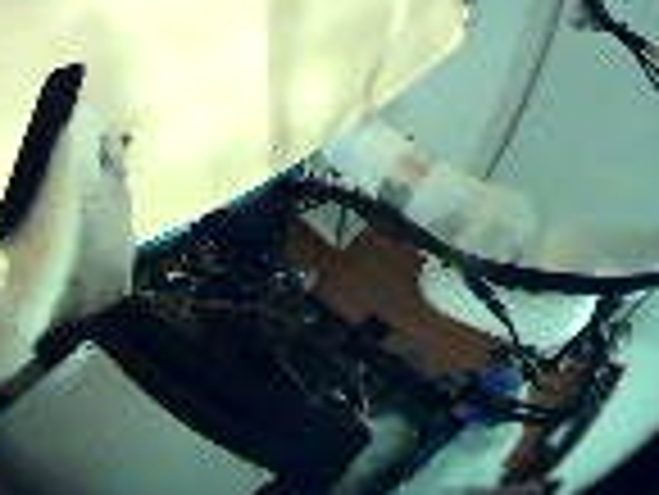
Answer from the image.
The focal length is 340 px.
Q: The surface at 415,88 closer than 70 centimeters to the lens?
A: No.
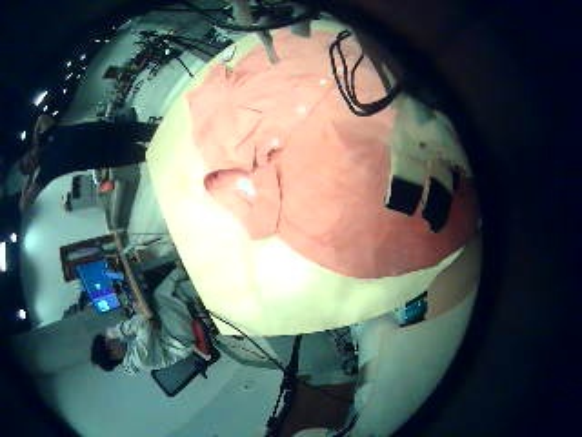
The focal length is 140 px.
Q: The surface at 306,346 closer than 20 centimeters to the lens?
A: No.
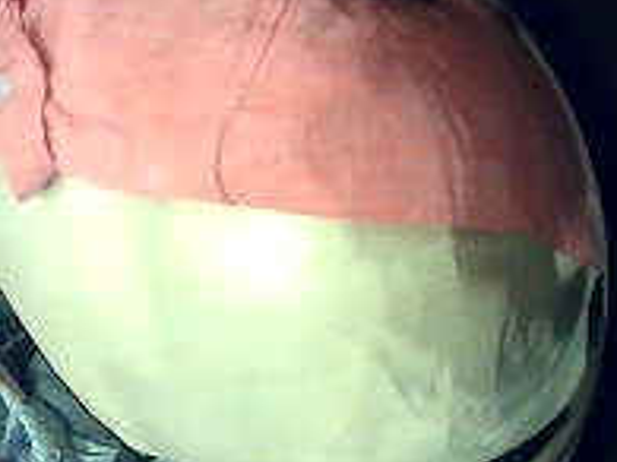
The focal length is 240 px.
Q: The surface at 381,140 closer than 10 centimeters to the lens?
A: Yes.
